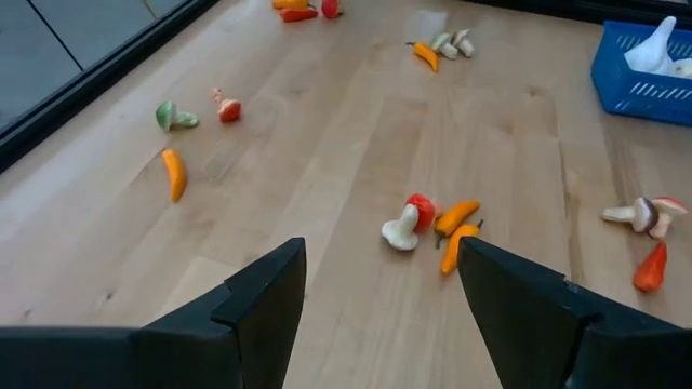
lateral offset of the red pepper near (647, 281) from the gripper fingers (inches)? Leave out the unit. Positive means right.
8.3

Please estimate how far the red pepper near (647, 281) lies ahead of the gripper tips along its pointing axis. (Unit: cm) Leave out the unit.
12.6

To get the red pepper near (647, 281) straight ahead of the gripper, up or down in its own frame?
down

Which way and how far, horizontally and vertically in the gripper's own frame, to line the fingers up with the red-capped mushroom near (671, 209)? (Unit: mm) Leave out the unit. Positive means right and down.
253, 49

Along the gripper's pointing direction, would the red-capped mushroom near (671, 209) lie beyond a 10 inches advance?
no

